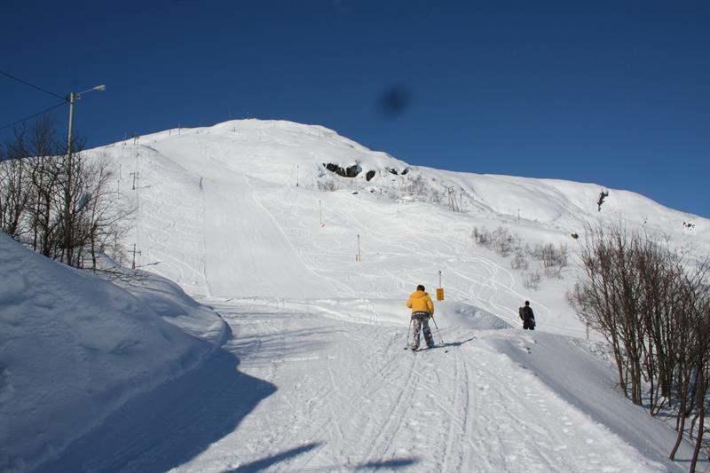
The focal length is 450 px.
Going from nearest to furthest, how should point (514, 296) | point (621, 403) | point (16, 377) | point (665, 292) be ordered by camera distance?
1. point (16, 377)
2. point (621, 403)
3. point (665, 292)
4. point (514, 296)

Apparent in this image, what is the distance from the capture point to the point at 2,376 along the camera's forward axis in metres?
4.61

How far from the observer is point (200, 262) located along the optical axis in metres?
32.1

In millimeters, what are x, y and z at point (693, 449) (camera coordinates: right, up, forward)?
(6597, -4150, 8781)

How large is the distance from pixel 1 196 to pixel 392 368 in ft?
41.8

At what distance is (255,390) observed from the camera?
743 centimetres

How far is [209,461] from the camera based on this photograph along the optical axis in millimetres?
4809

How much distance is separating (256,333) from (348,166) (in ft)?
216

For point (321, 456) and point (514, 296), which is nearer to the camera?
point (321, 456)

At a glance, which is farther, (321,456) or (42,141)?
(42,141)

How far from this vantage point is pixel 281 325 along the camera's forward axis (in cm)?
1405

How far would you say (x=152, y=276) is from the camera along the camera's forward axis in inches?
648

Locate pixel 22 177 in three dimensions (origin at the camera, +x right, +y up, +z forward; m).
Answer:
(-10.42, 1.84, 14.13)

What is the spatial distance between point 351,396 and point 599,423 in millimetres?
3485

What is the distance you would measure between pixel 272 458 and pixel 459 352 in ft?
22.8

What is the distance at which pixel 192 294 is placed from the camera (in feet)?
80.4

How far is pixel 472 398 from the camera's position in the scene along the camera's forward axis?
714 cm

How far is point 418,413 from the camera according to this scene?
20.9 ft

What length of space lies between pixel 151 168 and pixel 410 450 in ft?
191

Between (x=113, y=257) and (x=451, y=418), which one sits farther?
(x=113, y=257)

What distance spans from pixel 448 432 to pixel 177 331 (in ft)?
20.0

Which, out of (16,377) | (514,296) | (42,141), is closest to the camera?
(16,377)

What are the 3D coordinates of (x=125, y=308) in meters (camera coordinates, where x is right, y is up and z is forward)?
(-3.96, -1.24, 7.77)
